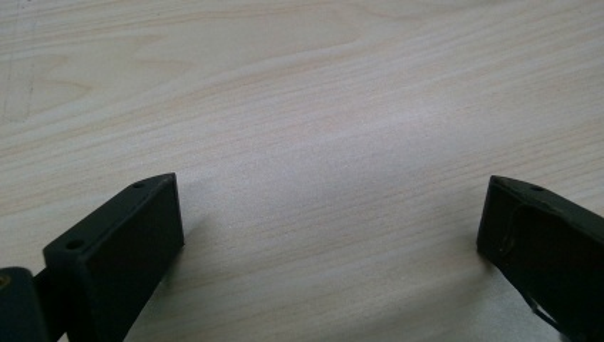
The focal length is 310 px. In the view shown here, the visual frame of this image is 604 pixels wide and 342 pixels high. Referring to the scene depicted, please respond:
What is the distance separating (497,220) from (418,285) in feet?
0.101

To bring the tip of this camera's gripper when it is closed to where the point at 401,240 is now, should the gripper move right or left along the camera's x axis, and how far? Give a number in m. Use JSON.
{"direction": "right", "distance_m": 0.022}

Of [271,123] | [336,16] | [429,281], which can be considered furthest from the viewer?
[336,16]

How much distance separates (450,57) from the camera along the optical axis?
13.3cm

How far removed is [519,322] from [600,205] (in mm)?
51

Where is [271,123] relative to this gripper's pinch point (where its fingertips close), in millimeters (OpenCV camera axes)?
(-21, -26, 5)

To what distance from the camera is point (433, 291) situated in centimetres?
9.4

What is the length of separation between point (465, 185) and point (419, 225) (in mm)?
23

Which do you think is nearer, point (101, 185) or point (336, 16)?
point (101, 185)

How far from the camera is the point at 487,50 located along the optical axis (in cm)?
13.5

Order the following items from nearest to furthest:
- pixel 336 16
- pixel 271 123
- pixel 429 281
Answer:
pixel 429 281, pixel 271 123, pixel 336 16

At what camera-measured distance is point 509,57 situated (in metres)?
0.133

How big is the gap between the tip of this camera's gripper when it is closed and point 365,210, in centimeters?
1.6

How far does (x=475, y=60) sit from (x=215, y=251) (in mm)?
130

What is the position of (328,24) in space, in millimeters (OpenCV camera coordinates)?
(12, -68, 143)

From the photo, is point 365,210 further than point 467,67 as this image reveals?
No

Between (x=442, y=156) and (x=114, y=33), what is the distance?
15.2cm

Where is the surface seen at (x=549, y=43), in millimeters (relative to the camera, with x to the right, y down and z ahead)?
(110, -57, 136)

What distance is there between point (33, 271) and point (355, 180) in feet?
0.352

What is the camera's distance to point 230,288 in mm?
94

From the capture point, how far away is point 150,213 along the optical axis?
7.3 centimetres

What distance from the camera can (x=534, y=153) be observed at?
0.369 feet

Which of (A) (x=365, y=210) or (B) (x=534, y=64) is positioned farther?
(B) (x=534, y=64)

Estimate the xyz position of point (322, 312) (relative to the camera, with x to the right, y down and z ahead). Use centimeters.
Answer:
(0.6, 4.2, 9.1)

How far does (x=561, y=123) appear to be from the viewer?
0.387 feet

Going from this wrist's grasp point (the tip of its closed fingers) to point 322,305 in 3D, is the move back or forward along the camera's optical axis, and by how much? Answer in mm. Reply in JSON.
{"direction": "back", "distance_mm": 21}

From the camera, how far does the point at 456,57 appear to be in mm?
133
